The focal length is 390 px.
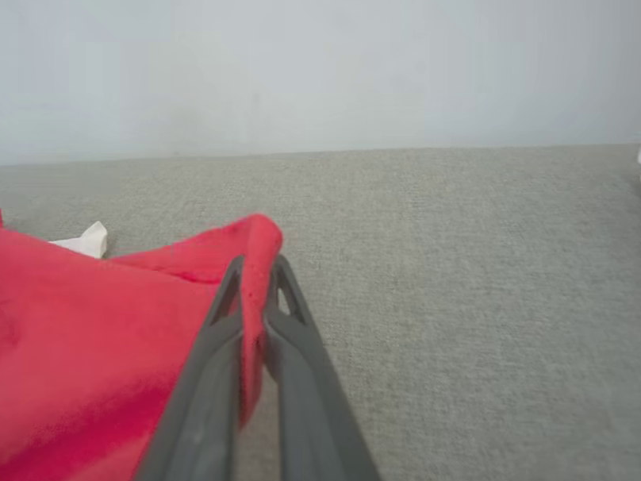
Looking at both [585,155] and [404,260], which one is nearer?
[404,260]

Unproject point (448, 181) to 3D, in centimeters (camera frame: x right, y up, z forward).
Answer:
(8.8, 4.1, 28.3)

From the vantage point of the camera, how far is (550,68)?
417 millimetres

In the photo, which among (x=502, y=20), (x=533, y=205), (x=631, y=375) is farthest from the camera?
(x=502, y=20)

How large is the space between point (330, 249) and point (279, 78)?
0.946 ft

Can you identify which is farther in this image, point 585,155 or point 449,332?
point 585,155

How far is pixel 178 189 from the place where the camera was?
0.978ft

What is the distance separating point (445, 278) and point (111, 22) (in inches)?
17.65

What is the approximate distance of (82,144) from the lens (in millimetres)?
505

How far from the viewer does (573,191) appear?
0.265 meters

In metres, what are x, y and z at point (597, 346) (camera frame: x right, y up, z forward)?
(0.115, -0.044, 0.172)

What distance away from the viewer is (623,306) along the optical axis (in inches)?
7.36

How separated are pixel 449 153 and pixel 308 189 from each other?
0.125 m

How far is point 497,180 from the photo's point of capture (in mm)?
280

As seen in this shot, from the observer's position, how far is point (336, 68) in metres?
0.431

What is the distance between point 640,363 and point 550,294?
0.140 feet

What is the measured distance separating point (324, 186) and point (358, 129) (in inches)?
8.16

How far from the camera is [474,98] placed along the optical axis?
1.441 ft

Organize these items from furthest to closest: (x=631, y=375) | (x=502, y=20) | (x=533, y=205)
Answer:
1. (x=502, y=20)
2. (x=533, y=205)
3. (x=631, y=375)

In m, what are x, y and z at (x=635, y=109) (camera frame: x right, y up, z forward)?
(0.322, 0.135, 0.433)

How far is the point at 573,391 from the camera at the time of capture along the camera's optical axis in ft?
0.514

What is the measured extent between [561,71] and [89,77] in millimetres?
525

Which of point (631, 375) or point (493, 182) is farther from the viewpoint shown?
point (493, 182)
